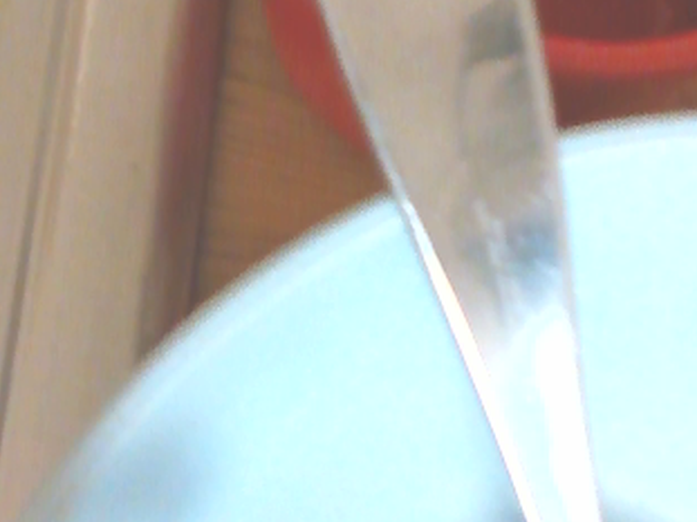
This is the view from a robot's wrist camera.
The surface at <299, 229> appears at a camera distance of 25 centimetres.
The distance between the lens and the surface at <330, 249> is 14 centimetres.
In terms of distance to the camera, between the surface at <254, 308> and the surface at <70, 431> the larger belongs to the surface at <70, 431>.
